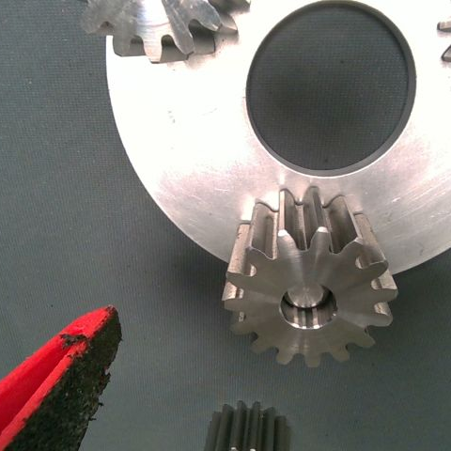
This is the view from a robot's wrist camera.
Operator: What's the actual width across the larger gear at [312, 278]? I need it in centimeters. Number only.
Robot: 4.8
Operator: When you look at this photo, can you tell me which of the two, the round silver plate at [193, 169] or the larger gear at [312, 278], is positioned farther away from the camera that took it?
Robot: round silver plate
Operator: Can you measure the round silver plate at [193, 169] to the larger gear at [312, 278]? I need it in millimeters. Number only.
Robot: 55
